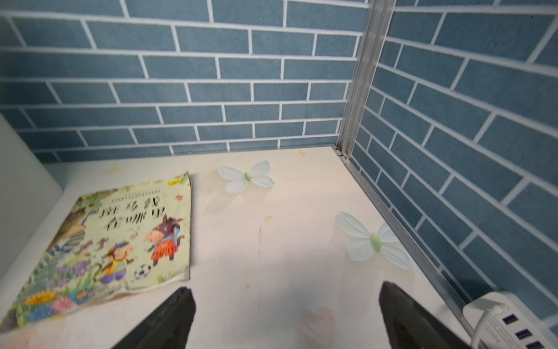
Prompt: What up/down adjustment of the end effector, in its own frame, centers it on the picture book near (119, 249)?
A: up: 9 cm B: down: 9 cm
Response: B

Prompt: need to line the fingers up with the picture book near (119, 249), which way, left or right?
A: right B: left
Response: B

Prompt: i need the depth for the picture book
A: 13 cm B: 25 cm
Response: B

